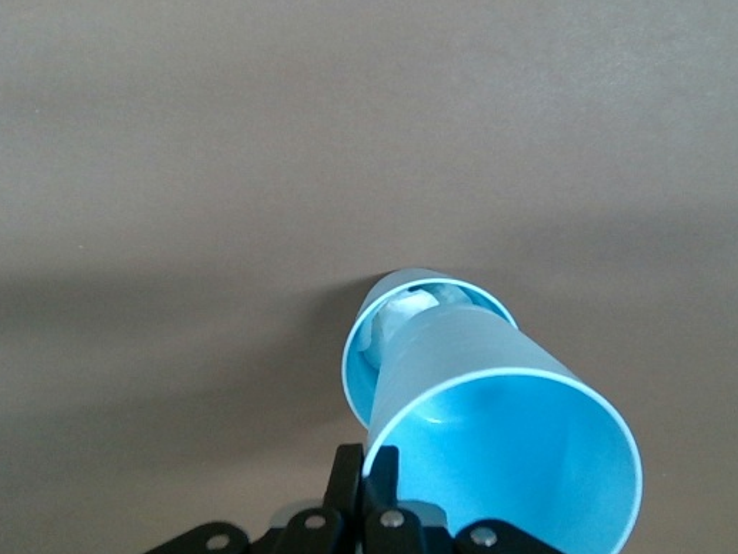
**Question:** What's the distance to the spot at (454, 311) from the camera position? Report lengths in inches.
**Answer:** The camera is 7.9 in from the spot at (454, 311).

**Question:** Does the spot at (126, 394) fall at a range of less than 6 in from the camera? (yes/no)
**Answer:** no

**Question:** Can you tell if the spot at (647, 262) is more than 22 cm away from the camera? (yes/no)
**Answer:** yes

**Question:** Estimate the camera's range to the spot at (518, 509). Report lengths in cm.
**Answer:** 17.8 cm, roughly.

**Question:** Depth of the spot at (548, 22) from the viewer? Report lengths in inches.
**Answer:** Maybe 11.0 in.

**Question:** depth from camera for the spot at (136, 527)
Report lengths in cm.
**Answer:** Somewhere near 32.6 cm.

